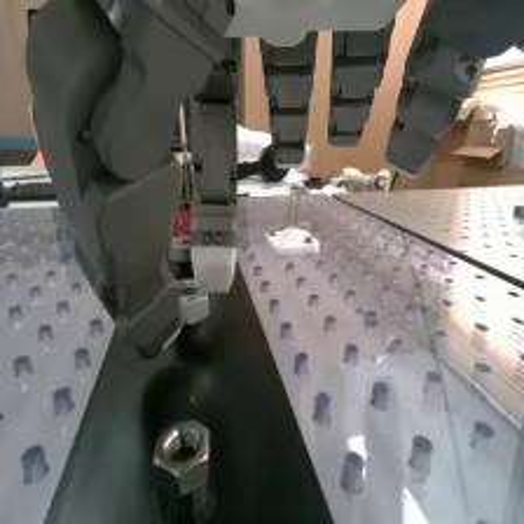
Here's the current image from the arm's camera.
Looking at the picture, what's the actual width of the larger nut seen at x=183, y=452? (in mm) ~13 mm.
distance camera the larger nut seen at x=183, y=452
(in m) ~0.079 m.
